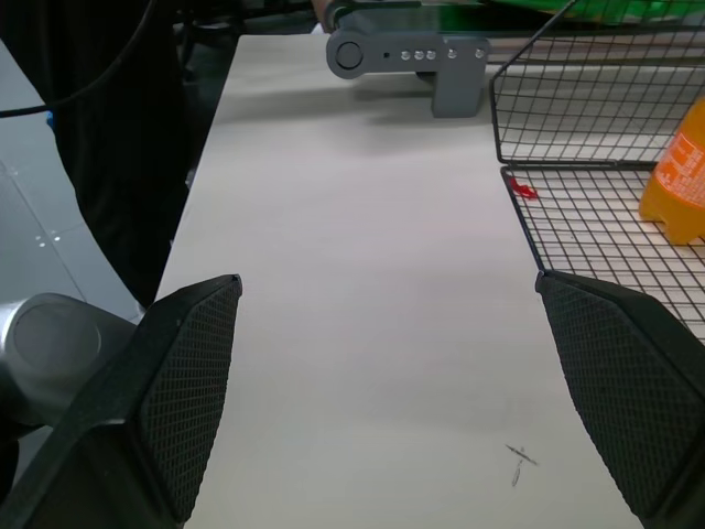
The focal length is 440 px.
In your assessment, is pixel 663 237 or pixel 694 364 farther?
pixel 663 237

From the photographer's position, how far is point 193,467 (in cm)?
7.0

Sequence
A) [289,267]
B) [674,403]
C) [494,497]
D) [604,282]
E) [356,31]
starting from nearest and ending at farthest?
1. [674,403]
2. [604,282]
3. [494,497]
4. [289,267]
5. [356,31]

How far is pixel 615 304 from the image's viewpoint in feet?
0.247

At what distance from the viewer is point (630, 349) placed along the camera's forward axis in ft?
0.230

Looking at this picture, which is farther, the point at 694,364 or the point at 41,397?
the point at 41,397

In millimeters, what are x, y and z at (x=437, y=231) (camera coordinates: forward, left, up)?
(299, -63, 21)

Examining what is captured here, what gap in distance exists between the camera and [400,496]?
180mm

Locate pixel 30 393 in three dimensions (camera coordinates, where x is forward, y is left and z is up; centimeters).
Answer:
(29.4, 21.4, -9.0)

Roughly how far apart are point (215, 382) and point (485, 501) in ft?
0.489

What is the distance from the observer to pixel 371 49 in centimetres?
35.7

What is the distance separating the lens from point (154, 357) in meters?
0.064

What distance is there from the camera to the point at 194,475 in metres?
0.070

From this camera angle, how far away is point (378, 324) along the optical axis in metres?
0.244

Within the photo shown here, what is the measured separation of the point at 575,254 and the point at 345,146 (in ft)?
0.663

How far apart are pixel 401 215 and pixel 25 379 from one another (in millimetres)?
280

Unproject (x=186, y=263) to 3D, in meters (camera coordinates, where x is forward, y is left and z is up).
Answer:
(0.282, 0.102, -0.001)

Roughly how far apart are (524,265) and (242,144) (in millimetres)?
253

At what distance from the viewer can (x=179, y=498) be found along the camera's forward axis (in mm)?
65

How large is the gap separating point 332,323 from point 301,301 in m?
0.025

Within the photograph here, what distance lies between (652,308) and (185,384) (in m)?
0.078

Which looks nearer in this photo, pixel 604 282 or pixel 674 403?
pixel 674 403

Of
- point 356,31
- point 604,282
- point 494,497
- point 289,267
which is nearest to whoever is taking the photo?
point 604,282
